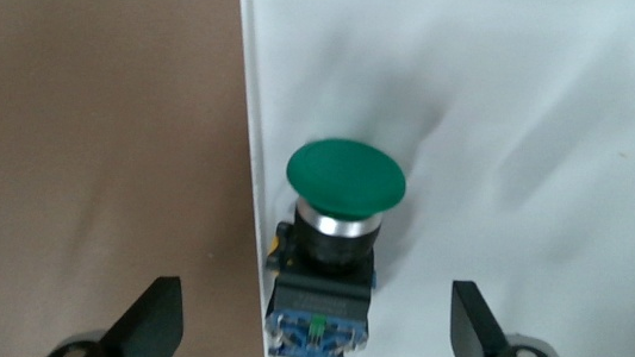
Prompt: By how much should the gripper move forward to bring its tips level with the green-capped button near (x=349, y=181)? Roughly is fine. Answer in a sentence.
Response: The green-capped button near (x=349, y=181) is 3 centimeters ahead.

Prompt: The green-capped button near (x=349, y=181) sits on which side of the fingers, left or right? Tell me briefly.
Response: Looks like right.

